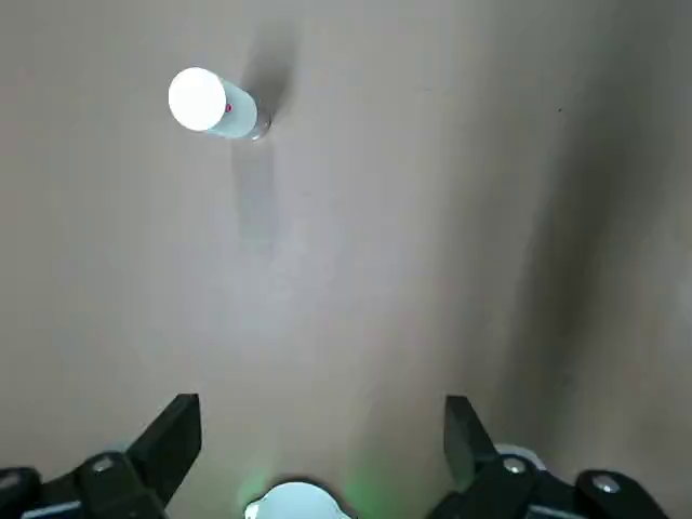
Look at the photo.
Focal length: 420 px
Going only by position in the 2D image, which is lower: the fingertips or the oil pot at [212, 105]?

The fingertips are lower in the 2D image.

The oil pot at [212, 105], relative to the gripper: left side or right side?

left

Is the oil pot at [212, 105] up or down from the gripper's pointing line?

Go up.

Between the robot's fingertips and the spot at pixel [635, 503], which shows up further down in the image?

In the image, the spot at pixel [635, 503] appears further down.

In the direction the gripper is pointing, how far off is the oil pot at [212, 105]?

Something like 283 mm.

